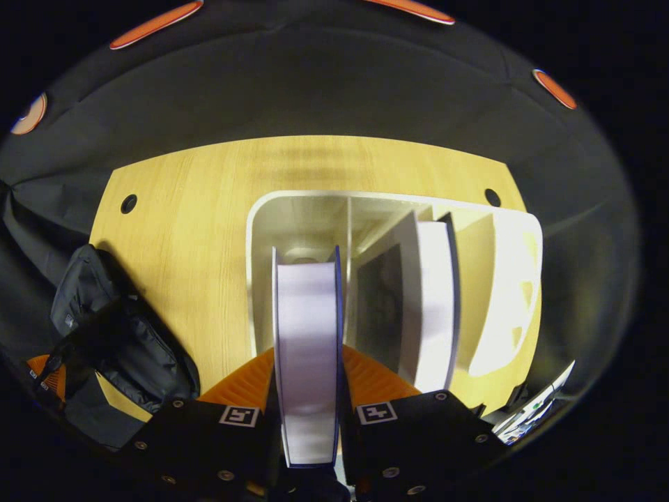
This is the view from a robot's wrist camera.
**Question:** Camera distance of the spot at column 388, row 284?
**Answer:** around 7.4 in

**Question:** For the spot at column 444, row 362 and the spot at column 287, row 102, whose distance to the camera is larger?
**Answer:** the spot at column 287, row 102

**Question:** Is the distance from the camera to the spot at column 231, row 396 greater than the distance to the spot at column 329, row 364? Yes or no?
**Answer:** no

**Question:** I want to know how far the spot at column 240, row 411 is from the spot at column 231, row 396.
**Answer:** around 0.8 in

